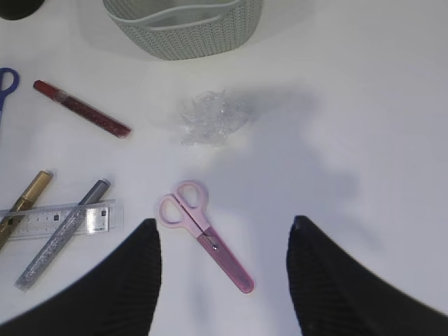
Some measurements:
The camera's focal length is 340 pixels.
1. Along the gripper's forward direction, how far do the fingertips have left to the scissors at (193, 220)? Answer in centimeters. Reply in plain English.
Along the gripper's pointing direction, the scissors at (193, 220) lies ahead of the fingertips by 18.7 centimeters.
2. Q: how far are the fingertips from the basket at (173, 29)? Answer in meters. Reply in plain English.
From the end effector fingertips to the basket at (173, 29) it is 0.245 meters.
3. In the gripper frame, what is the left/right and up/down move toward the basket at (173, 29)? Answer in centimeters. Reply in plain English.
In the tool frame, pointing the fingers straight at the basket at (173, 29) calls for a shift of 4.0 centimeters to the left and 4.7 centimeters up.
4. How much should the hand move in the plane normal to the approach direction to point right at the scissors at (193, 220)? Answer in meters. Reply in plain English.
In the gripper frame, pointing the fingers straight at the scissors at (193, 220) calls for a shift of 0.025 meters to the left and 0.128 meters down.
